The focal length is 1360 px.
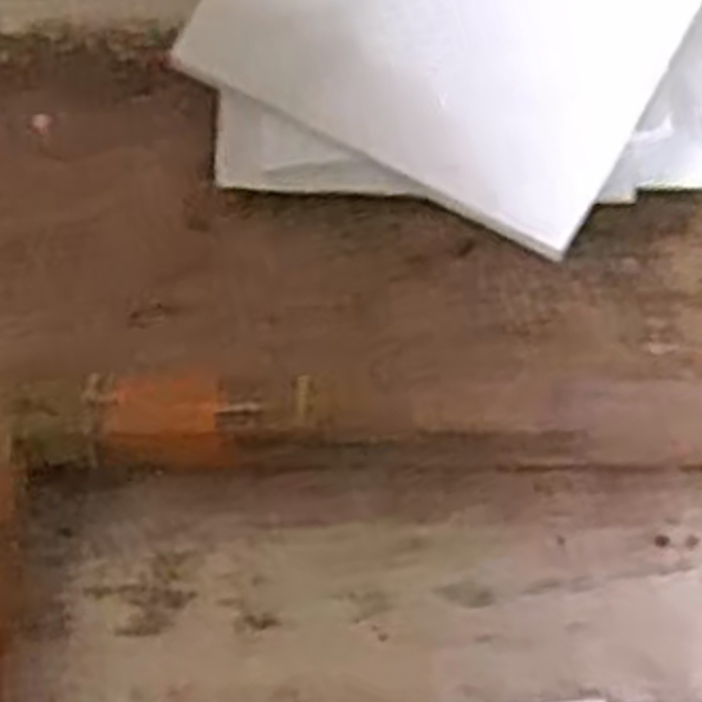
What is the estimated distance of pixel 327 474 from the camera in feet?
2.080

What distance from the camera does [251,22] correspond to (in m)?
0.680

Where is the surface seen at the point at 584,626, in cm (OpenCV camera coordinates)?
(10.4, 12.2, 61.1)

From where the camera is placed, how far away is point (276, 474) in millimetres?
632

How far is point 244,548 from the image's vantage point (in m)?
0.626

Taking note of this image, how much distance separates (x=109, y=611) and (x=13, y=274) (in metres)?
0.182

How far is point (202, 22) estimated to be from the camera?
679 millimetres

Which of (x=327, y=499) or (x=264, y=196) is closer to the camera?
(x=327, y=499)

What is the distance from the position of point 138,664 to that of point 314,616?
0.077 meters

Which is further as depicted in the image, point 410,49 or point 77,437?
point 410,49

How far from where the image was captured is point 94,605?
612 mm

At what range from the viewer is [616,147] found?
2.108ft

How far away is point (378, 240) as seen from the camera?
0.696 meters

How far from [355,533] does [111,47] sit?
301 mm

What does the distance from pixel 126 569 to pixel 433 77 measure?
276mm

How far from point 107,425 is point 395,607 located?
0.151 m

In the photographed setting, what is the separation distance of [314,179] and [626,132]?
0.157 metres

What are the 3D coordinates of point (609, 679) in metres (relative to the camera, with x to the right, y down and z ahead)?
(0.113, 0.143, 0.599)

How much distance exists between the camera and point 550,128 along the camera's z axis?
2.151 feet

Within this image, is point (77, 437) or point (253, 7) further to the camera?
point (253, 7)

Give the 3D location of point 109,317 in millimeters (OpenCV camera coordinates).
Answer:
(-118, -17, 682)
